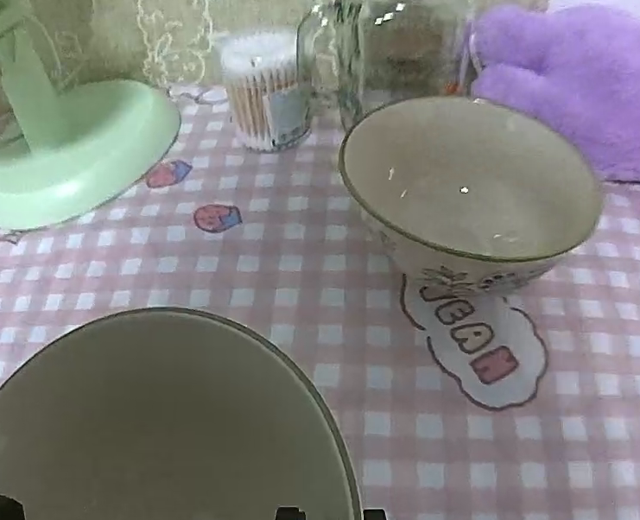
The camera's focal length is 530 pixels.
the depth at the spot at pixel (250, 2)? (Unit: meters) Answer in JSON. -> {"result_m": 0.39}
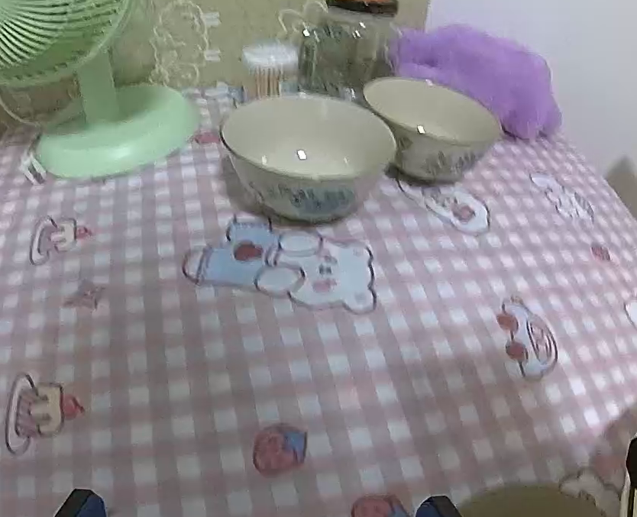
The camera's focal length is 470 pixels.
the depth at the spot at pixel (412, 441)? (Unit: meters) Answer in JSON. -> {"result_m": 0.25}
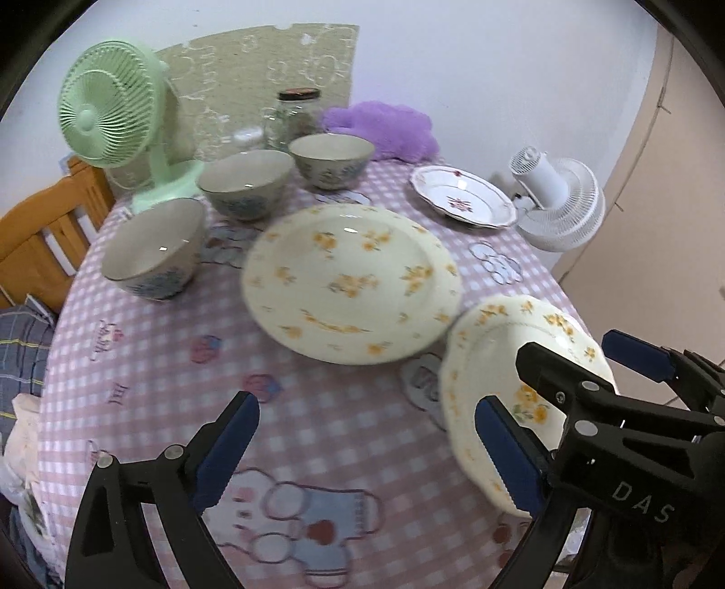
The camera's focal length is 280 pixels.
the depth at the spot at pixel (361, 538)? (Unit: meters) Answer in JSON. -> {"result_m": 0.15}
